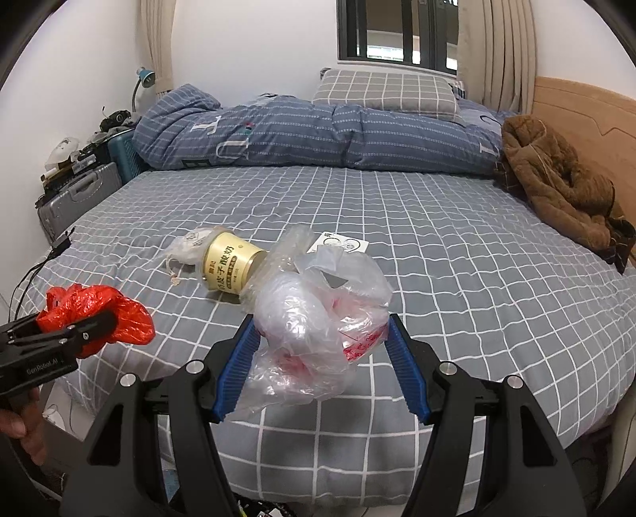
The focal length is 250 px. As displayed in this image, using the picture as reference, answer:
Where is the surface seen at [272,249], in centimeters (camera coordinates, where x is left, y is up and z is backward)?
(6.6, 1.2, -30.9)

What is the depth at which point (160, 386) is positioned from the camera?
63 mm

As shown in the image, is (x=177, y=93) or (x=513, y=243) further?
(x=177, y=93)

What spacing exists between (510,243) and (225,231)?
0.52 metres

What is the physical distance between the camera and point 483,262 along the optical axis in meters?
0.36

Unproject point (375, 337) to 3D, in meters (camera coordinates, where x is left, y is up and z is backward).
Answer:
(-0.022, -0.033, -0.099)

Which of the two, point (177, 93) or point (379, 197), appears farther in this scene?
point (177, 93)

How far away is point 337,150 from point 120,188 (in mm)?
973

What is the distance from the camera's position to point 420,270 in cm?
35.2

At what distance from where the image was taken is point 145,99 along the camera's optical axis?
3.092 feet

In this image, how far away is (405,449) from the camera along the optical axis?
0.522 ft

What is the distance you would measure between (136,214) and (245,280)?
0.56 m

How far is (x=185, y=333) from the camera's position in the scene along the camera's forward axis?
258 millimetres

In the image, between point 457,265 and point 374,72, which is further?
point 374,72

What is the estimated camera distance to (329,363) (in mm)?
83

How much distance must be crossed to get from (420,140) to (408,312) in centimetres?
66.0

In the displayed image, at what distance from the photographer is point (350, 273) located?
0.10 metres

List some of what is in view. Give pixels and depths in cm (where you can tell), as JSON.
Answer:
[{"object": "bed", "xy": [437, 255], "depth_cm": 38.2}, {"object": "bunched clear plastic bag", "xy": [318, 326]}]
